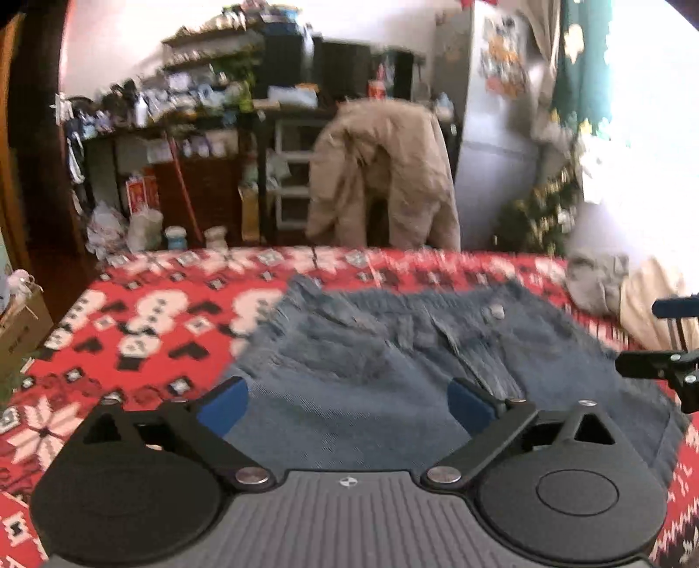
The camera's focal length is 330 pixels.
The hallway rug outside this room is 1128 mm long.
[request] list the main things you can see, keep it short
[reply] Gripper, denim garment, patterned blanket, tan jacket, cluttered desk, fridge, curtain
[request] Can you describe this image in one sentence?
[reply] A robot gripper is in front of a crumpled piece of blue-grey denim clothing on a red patterned blanket, with a cluttered room behind it.
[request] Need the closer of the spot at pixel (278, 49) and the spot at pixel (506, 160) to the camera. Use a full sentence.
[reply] Between the spot at pixel (278, 49) and the spot at pixel (506, 160), the one more in the foreground is the spot at pixel (278, 49).
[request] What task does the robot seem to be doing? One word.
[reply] Folding
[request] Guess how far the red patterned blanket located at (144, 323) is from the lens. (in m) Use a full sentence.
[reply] Along the camera's viewing axis, the red patterned blanket located at (144, 323) is 0.32 meters out.
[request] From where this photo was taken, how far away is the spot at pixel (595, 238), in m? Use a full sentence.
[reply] In camera coordinates, the spot at pixel (595, 238) has a depth of 1.19 meters.
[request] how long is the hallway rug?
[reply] The hallway rug is 1128 mm long.
